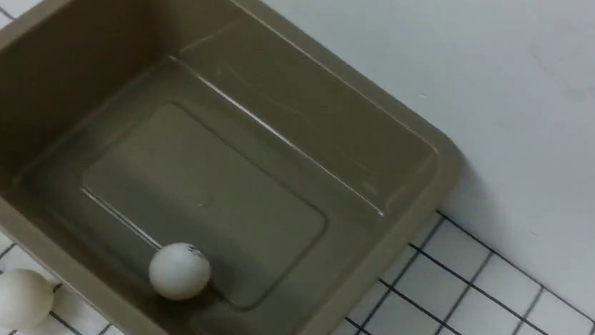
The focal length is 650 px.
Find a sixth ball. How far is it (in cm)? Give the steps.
Position in the image: (178, 270)
Edge pixels: (157, 250), (200, 293)
Size in the image = √((200 − 157)² + (293 − 250)²) = 61 px
Physical size ≈ 4.2 cm
Depth = focal length × physical size / size in the image = 650 × 4.2 / 61 = 44.8 cm
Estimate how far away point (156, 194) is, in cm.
49.8
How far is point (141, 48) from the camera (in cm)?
51.6
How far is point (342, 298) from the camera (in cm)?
38.5
